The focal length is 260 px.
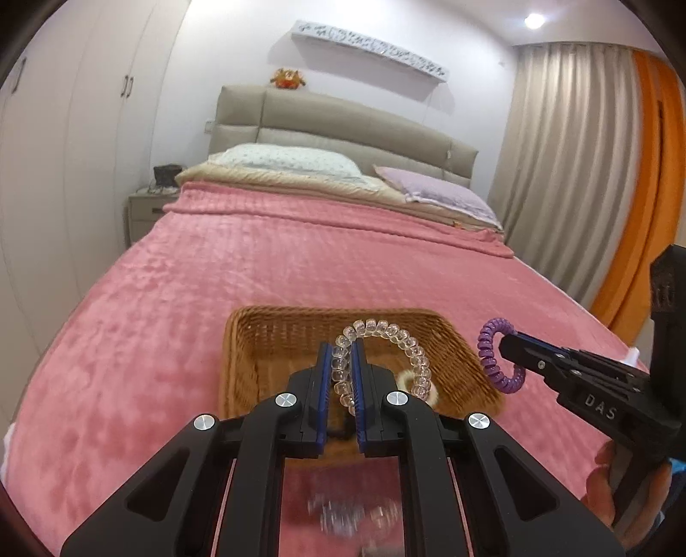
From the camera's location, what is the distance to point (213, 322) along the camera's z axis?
33.5 cm

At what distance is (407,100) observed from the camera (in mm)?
1579

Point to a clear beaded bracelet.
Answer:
[403, 338]

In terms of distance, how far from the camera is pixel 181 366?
0.253 m

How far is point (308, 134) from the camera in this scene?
1.413 m

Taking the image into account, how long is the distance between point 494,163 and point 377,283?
7.405 feet

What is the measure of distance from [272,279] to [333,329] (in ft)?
0.687

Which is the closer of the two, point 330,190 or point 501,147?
point 330,190

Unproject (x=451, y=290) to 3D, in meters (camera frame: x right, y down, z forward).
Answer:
(0.270, 0.018, 0.621)

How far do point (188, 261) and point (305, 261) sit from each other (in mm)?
258

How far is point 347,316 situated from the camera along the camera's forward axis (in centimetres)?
32.6

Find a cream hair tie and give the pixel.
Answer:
(428, 385)

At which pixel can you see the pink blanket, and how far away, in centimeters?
[257,266], 51.4 centimeters

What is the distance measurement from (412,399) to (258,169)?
1.102 metres

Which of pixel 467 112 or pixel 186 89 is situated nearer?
pixel 186 89

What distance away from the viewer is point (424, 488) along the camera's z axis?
0.044 metres

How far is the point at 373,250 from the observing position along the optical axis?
0.739 m

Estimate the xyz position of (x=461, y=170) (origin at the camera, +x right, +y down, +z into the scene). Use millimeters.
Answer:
(915, -875, 1757)

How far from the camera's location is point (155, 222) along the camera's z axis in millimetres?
1264

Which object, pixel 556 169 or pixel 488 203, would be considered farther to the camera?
pixel 488 203

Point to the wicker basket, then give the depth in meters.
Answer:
(240,342), 0.256 meters
